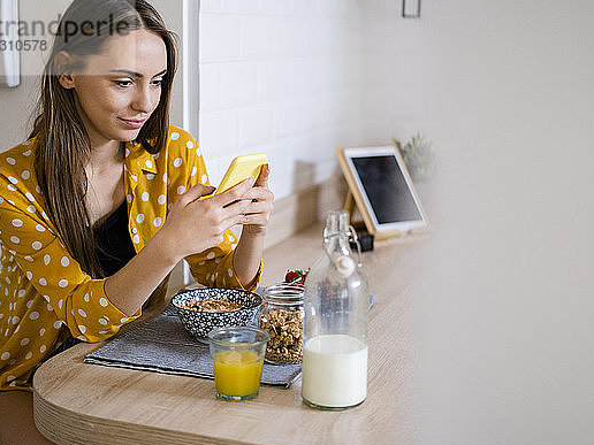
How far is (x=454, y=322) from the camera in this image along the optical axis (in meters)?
0.24

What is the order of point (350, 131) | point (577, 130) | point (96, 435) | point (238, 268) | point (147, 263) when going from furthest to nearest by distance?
point (350, 131), point (238, 268), point (147, 263), point (96, 435), point (577, 130)

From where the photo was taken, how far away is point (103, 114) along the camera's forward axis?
1.06 m

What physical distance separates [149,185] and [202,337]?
0.33m

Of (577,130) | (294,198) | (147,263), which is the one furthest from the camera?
(294,198)

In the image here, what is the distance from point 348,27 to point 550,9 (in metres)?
1.93

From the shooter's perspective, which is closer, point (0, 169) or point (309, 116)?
point (0, 169)

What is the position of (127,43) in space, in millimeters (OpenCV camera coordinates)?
(-246, -260, 1027)

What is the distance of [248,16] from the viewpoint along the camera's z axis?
1.54 meters

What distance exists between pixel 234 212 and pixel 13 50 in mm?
395

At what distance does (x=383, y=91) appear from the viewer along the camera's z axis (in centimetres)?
215

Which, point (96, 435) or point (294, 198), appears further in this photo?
point (294, 198)

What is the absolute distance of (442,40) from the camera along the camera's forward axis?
0.75ft

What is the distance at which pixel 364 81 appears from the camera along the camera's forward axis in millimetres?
2184

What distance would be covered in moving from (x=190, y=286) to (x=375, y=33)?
1.12m

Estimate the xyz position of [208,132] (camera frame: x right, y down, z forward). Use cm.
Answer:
(-18, -18, 142)

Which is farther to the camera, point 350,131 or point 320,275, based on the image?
point 350,131

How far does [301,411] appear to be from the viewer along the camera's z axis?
80 centimetres

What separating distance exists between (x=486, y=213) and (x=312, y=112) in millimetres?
1754

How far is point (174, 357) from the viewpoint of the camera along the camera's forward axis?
0.96 metres

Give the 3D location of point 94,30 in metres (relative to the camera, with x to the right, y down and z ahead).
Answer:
(-0.29, -0.28, 1.03)

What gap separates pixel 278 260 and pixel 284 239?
0.69 ft

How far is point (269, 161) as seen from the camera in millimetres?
1716
